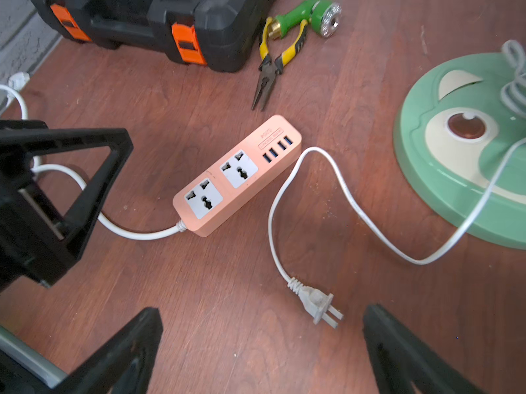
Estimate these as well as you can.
With the power strip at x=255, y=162 as the reference, is the plug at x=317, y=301 down or up on screen?

down

Is the power strip thinner than 100 mm in width? Return a boolean.

true

